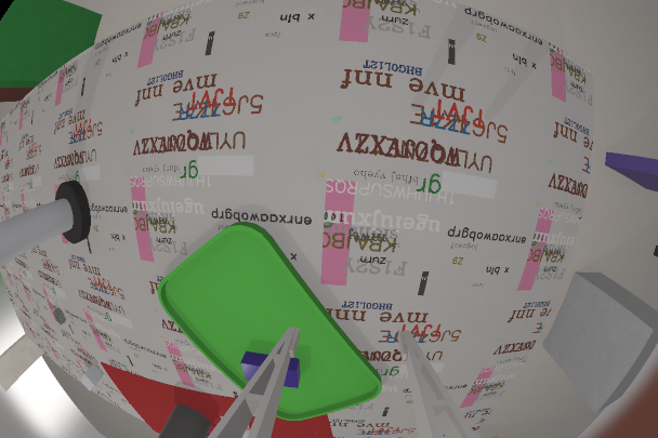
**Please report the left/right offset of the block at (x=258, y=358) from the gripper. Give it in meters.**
left: 0.107

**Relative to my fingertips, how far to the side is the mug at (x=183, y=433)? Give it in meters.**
left: 0.281

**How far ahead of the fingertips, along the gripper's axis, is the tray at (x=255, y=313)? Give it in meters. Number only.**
0.100

